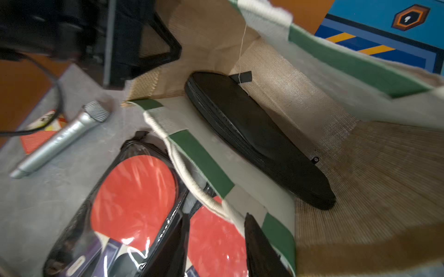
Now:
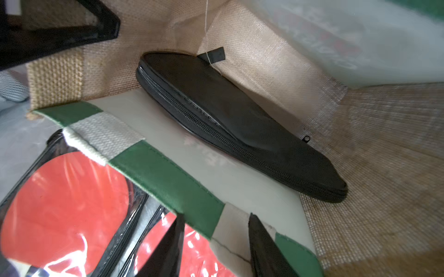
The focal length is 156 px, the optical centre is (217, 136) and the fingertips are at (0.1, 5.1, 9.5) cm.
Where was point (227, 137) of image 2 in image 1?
[243, 142]
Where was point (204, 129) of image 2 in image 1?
[227, 133]
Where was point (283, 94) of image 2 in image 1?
[298, 116]
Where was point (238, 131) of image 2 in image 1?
[252, 139]
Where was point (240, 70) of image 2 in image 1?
[263, 91]
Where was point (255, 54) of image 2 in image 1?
[277, 80]
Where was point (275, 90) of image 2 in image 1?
[292, 112]
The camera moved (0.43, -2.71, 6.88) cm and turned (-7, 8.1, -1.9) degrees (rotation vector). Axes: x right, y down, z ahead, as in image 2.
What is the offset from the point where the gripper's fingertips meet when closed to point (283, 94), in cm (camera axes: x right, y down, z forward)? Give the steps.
Match in image 1: (298, 116)
Lens distortion: small
Corrected for the turn = (298, 116) rotated by (7, -8.1, 1.9) degrees = (274, 100)
Parallax in x = 274 − 283 = -9 px, too small to triangulate
Estimated depth ≈ 27.3 cm
Right of the camera ≈ 11.5 cm
Down from the camera ≈ -6.8 cm
Offset = (right, down, depth) − fingertips = (11.5, -6.8, 27.3) − (0.1, 5.1, 9.5) = (11.4, -11.9, 17.8) cm
Is that point where the fingertips would close? no
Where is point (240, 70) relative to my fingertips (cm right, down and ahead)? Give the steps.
Match in image 1: (263, 91)
Lens distortion: small
Corrected for the turn = (263, 91) rotated by (7, -8.1, 1.9) degrees = (243, 73)
Parallax in x = 243 − 240 = 3 px, too small to triangulate
Estimated depth ≈ 27.9 cm
Right of the camera ≈ 4.0 cm
Down from the camera ≈ -11.0 cm
Offset = (right, down, depth) − fingertips = (4.0, -11.0, 27.9) − (0.1, 5.1, 9.5) = (3.9, -16.1, 18.4) cm
Is that point where the fingertips would close? no
